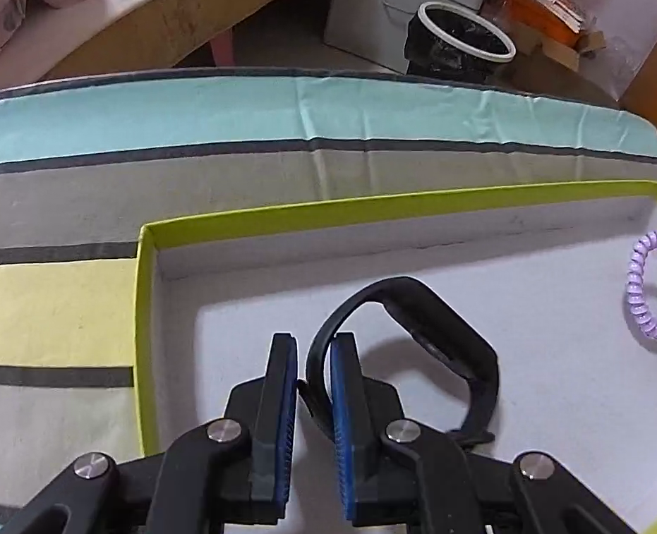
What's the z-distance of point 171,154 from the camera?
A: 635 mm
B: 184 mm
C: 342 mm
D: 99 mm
B
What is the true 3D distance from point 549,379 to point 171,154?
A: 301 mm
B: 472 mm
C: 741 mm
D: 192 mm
D
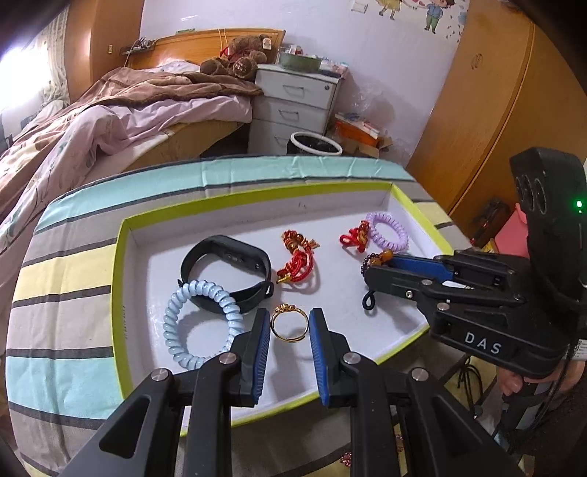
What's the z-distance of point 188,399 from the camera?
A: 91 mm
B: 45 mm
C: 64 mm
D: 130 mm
C
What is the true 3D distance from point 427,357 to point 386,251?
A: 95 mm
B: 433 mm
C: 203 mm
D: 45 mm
A
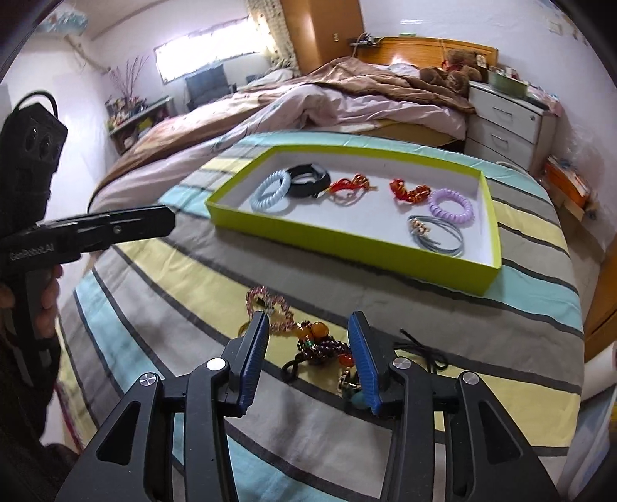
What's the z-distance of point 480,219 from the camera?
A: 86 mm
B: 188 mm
B
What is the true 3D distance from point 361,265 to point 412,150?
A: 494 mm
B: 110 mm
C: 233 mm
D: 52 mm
C
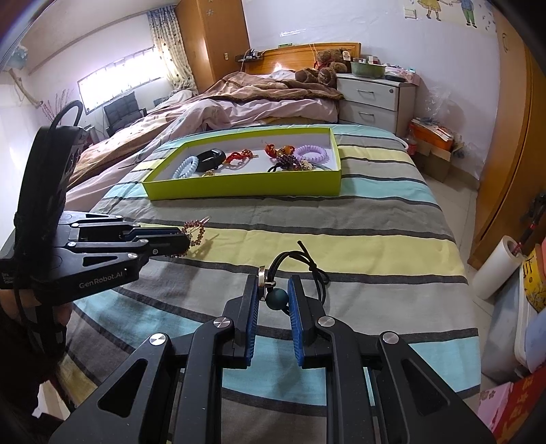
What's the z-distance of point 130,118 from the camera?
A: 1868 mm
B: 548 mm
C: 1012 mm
A
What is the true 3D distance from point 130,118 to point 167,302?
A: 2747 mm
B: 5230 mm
A
